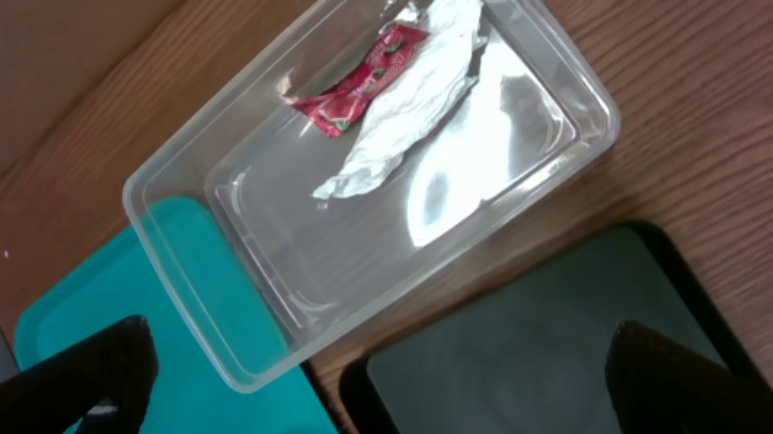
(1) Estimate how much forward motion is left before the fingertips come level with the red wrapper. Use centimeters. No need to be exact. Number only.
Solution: 30
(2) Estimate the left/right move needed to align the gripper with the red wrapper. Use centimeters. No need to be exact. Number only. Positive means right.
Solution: -4
